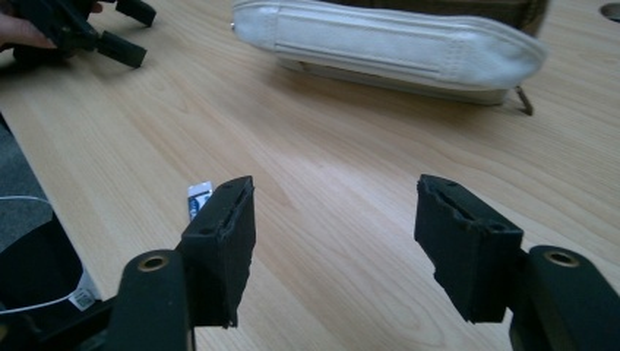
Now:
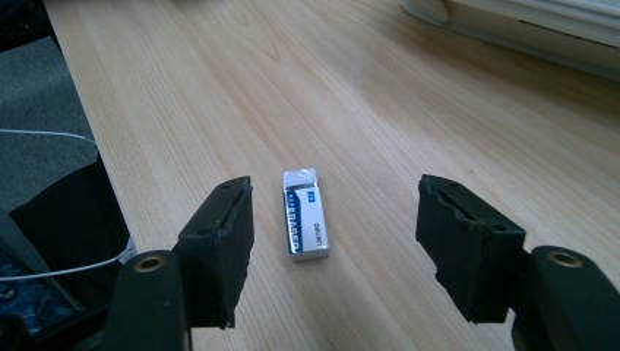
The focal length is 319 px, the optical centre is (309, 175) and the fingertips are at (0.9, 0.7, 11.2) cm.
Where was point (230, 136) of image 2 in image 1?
[152, 172]
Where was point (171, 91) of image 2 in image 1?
[105, 146]
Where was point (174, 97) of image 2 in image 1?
[107, 150]
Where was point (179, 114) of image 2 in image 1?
[111, 162]
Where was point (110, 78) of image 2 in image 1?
[53, 143]
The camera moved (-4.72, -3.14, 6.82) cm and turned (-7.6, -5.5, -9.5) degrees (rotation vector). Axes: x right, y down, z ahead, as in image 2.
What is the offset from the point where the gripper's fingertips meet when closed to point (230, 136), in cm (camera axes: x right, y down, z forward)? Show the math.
Same point in image 1: (152, 172)
Lens distortion: small
With the camera's turn undone = (152, 172) rotated by (7.6, 5.5, 9.5) degrees = (192, 108)
Shift in x = 192 - 230 = -38 px
Pixels from centre = 192 - 309 = -117 px
Depth = (focal length × move right - pixels from centre × move ahead) / shift = (319 × (-4.72) - (-117) × 6.82) / (-38) = (-1505.68 - (-797.94)) / (-38) = -707.74 / (-38) = 18.6 cm
Right of the camera = (x - centre x) × depth / focal length = (230 - 309) × 18.6 / 319 = -4.6 cm
Down from the camera = (y - centre y) × depth / focal length = (136 - 175) × 18.6 / 319 = -2.3 cm
From the fingertips = (right, down, depth) - fingertips = (-4.6, -2.3, 18.6) - (0.9, 0.7, 11.2) = (-5.5, -3.0, 7.4) cm
Between the fingers? no
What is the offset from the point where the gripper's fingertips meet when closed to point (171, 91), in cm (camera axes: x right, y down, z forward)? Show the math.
Same point in image 1: (105, 146)
Lens distortion: small, but the point shifts too little to triangulate reliably
Depth by eye ≈ 20.6 cm
Right of the camera = (x - centre x) × depth / focal length = (171 - 309) × 20.6 / 319 = -8.9 cm
Down from the camera = (y - centre y) × depth / focal length = (91 - 175) × 20.6 / 319 = -5.4 cm
From the fingertips = (right, down, depth) - fingertips = (-8.9, -5.4, 20.6) - (0.9, 0.7, 11.2) = (-9.8, -6.1, 9.4) cm
Between the fingers? no
